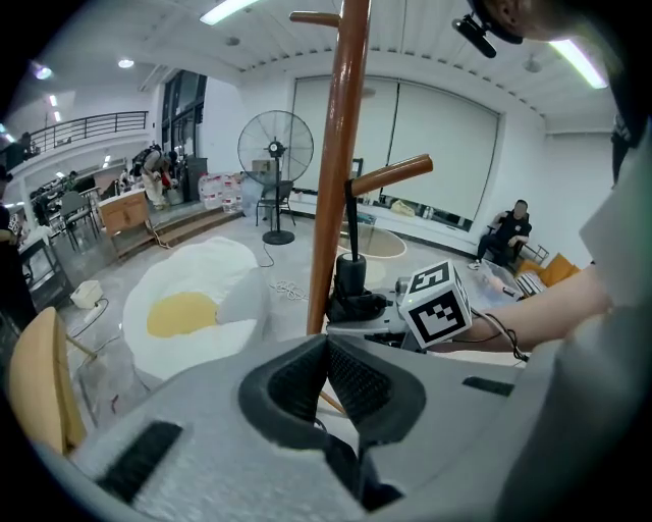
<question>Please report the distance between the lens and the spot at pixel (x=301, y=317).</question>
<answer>About 0.96 metres from the camera.</answer>
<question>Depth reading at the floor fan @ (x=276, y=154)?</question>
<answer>The floor fan @ (x=276, y=154) sits about 1.36 metres away.</answer>
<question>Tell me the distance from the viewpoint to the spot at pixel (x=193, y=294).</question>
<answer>The depth is 0.73 metres.</answer>
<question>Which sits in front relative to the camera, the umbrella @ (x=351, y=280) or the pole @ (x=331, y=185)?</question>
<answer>The pole, by the look of it.</answer>
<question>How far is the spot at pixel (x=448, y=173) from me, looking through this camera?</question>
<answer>The camera is 1.86 metres from the spot at pixel (x=448, y=173).</answer>
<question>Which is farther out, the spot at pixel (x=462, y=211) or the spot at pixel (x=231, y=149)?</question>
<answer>The spot at pixel (x=231, y=149) is the farther one.</answer>
